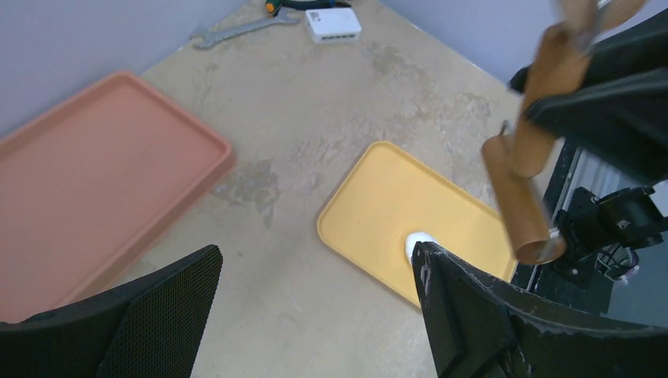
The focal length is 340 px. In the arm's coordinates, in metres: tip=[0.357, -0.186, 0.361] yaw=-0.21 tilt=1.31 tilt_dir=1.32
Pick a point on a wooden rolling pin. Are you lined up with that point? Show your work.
Wooden rolling pin: at (560, 66)
Going straight down, the gripper lands at: (284, 324)
Error right in the image ≈ 0.112 m
Error up in the image ≈ 0.087 m
Image right, in the arm's axes = (cos(yaw), sin(yaw)) = (cos(-0.21), sin(-0.21)) = (0.978, -0.208)
Image up, in the arm's axes = (-sin(yaw), cos(yaw)) = (0.208, 0.978)
Move = error right × image right + error up × image up = 0.112 × (0.978, -0.208) + 0.087 × (0.208, 0.978) = (0.128, 0.062) m
New position = tip + move = (0.357, -0.186) + (0.128, 0.062) = (0.485, -0.124) m
Distance to move = √(0.128² + 0.062²) = 0.142 m
Lined up (within 0.02 m)? 0.142 ≥ 0.02, so no
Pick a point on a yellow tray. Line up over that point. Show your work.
Yellow tray: at (395, 200)
Going straight down, the gripper lands at: (284, 324)
Error right in the image ≈ 0.169 m
Error up in the image ≈ 0.199 m
Image right, in the arm's axes = (cos(yaw), sin(yaw)) = (cos(-0.21), sin(-0.21)) = (0.978, -0.208)
Image up, in the arm's axes = (-sin(yaw), cos(yaw)) = (0.208, 0.978)
Move = error right × image right + error up × image up = 0.169 × (0.978, -0.208) + 0.199 × (0.208, 0.978) = (0.207, 0.159) m
New position = tip + move = (0.357, -0.186) + (0.207, 0.159) = (0.564, -0.027) m
Distance to move = √(0.207² + 0.159²) = 0.261 m
Lined up to begin with (within 0.02 m)? 0.261 ≥ 0.02, so no
